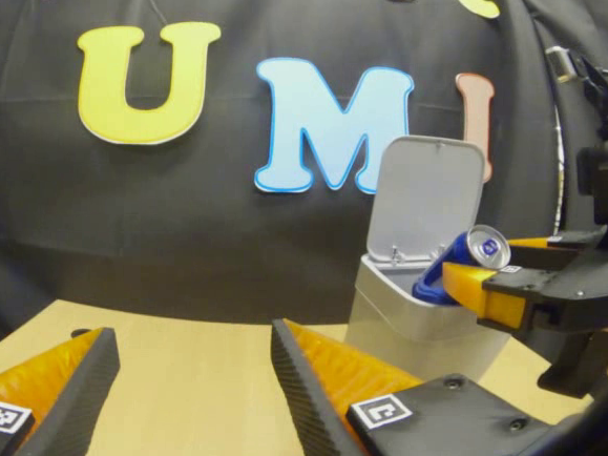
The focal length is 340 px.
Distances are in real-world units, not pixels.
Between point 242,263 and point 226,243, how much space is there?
6.9 centimetres

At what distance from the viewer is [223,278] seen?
2.586ft

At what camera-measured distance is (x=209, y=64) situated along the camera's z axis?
26.26 inches

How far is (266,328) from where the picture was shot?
84.2cm

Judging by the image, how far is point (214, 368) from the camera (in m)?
0.63

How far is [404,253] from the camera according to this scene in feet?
1.89

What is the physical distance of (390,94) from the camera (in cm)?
79.8

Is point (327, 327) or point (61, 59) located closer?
point (61, 59)

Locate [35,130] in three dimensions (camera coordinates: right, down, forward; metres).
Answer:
(-0.629, -0.256, 0.578)

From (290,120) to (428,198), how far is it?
37.5cm

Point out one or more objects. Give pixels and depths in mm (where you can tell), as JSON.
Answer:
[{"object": "light wood desktop", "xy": [191, 414], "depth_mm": 474}, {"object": "pale grey bin", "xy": [411, 319]}]

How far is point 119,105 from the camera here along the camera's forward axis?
0.62 metres

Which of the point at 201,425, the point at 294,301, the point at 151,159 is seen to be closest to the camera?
the point at 201,425

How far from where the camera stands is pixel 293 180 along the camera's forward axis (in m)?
0.77

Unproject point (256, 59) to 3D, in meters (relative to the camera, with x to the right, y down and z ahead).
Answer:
(-0.087, -0.443, 0.692)

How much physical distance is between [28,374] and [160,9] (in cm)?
88.4

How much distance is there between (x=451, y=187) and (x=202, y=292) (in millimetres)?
609

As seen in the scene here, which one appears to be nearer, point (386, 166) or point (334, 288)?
point (386, 166)
